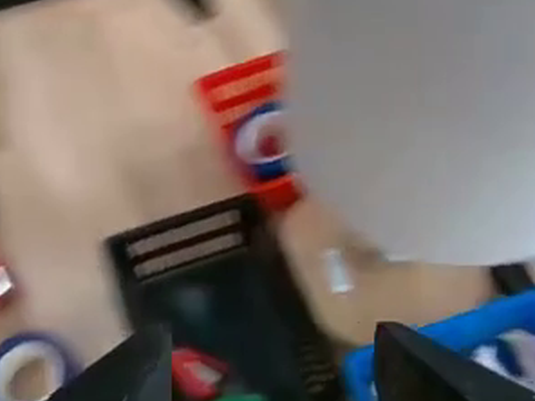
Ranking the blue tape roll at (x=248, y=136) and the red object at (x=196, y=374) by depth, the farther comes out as the blue tape roll.
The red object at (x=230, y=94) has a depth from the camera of 47 cm.
